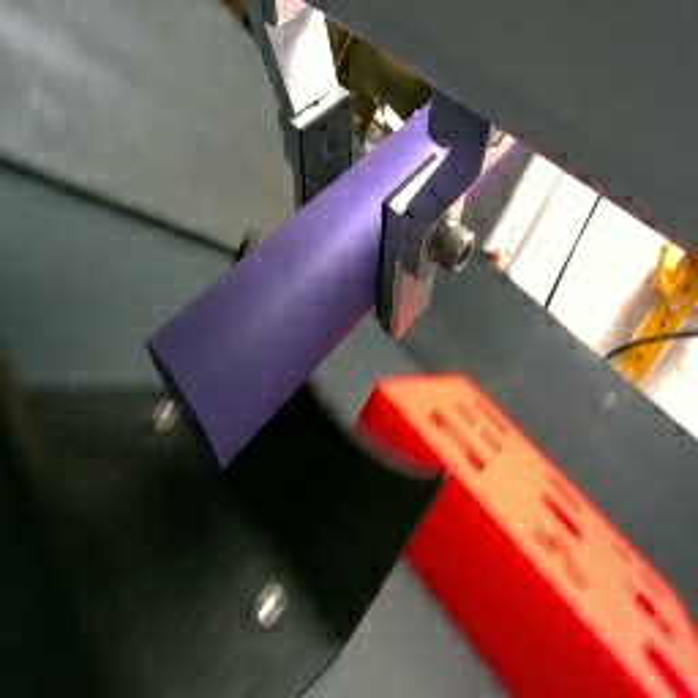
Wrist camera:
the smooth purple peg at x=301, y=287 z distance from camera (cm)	11.4
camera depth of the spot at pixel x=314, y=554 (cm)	16.6
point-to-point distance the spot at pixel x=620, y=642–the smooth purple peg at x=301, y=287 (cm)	21.1
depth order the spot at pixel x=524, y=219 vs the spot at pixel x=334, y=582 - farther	spot at pixel x=524, y=219
